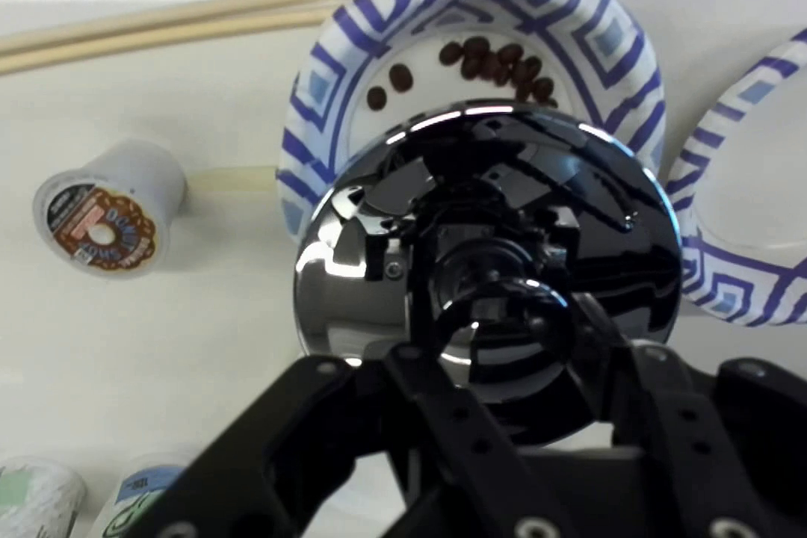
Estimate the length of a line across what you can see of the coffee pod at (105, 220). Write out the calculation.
Real span ≈ 5.9 cm
Edge pixels: (51, 248), (185, 181)
Apparent span = √((185 − 51)² + (248 − 181)²) = 150 px
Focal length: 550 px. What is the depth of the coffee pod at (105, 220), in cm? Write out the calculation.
Depth = focal length × real span ÷ apparent span = 550 × 5.9 ÷ 150 = 21.6 cm
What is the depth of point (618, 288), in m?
0.18
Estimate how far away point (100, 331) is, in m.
0.30
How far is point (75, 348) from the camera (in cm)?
31.1
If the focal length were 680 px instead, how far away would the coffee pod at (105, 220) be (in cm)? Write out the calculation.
Depth = focal length × real span ÷ apparent span = 680 × 5.9 ÷ 150 = 26.7 cm
